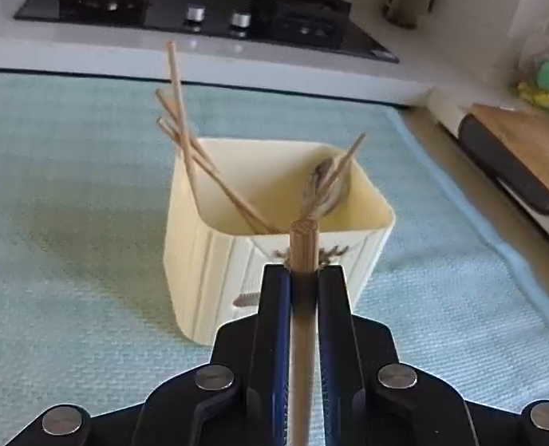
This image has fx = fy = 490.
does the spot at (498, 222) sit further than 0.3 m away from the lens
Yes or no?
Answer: yes
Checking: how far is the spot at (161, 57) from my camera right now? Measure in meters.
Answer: roughly 0.726 m
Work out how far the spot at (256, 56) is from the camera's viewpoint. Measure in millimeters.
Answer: roughly 787 mm
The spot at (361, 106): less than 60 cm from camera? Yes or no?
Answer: no
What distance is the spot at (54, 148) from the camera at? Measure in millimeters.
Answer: roughly 555 mm
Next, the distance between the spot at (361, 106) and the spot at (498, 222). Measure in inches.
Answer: roughly 13.0 in
